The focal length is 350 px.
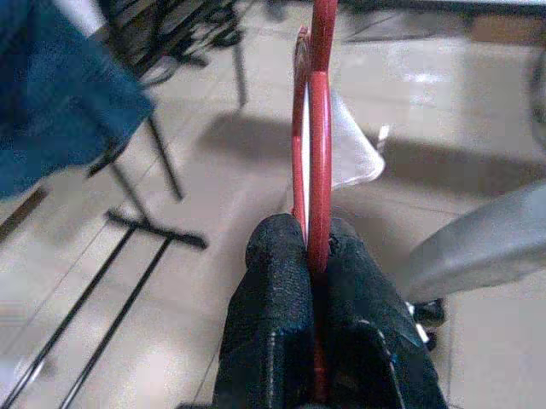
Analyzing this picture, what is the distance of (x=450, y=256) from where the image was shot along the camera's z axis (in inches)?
18.39

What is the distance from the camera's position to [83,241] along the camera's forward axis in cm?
112.0

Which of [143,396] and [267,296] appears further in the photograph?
[143,396]

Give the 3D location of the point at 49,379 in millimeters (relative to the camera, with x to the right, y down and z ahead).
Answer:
(-571, 436, 877)

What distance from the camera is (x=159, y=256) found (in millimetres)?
1060

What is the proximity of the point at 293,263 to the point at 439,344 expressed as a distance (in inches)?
38.16

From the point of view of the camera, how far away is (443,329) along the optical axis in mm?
896

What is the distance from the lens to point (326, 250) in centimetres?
7.1

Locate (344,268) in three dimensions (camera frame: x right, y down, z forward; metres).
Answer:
(0.013, 0.012, 0.065)

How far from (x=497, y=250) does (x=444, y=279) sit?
4.18 inches

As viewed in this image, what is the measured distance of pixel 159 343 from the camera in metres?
0.901

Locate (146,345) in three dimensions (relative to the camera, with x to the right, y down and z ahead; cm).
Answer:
(-33.5, 36.1, 90.1)

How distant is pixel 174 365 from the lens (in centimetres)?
86.7

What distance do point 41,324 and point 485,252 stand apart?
1095mm

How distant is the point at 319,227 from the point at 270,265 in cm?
1.3

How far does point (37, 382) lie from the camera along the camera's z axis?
0.875 metres

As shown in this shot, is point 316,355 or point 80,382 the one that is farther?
point 80,382

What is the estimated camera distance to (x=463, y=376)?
835mm

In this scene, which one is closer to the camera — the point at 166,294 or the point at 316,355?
the point at 316,355

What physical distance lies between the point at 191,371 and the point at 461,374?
2.146 ft

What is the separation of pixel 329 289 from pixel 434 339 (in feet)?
3.113
